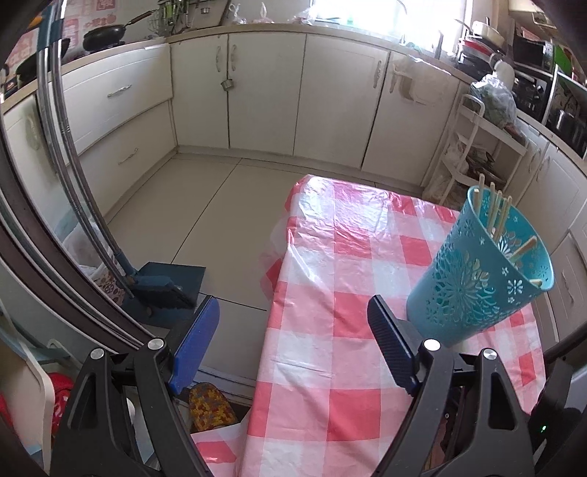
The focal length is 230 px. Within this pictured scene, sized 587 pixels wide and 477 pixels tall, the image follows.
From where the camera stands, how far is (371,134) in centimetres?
97.8

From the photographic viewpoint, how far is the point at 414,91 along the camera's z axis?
679mm

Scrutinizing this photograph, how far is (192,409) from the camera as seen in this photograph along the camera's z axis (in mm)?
392

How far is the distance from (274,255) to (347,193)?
0.167 m

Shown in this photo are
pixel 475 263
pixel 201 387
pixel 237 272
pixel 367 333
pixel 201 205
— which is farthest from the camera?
pixel 201 205

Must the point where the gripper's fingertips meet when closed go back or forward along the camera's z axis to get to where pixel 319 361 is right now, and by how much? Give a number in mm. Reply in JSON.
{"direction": "forward", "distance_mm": 67}

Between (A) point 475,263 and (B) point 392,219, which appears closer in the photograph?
(A) point 475,263

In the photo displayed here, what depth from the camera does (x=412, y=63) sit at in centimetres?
60.0

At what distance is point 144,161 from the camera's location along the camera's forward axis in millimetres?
967

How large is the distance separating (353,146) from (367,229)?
2.876ft

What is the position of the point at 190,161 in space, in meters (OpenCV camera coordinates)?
(-0.609, -0.462, 1.206)

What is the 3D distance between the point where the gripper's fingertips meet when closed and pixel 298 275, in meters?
0.132

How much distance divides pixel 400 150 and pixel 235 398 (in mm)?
1239

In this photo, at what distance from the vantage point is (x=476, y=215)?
0.462 feet

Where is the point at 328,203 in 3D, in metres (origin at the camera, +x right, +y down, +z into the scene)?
(0.058, -0.056, 0.356)

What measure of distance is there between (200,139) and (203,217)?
1.877 feet

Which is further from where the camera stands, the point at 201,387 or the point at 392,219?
the point at 201,387

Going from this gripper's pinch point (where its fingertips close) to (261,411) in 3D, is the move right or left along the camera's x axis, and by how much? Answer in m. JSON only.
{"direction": "left", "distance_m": 0.027}

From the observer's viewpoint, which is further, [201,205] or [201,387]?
[201,205]

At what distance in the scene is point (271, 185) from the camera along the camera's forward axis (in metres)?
1.096

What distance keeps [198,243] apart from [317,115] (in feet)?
2.603

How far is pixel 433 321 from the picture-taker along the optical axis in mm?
193

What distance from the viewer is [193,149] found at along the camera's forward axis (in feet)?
4.024

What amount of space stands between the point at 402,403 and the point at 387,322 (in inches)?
6.67

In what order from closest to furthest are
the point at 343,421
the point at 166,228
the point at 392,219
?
the point at 343,421, the point at 392,219, the point at 166,228

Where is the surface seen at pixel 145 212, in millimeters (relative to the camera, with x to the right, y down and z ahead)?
(-692, -119, 903)

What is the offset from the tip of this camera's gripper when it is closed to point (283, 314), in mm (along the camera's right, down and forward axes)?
(-9, 46, 98)
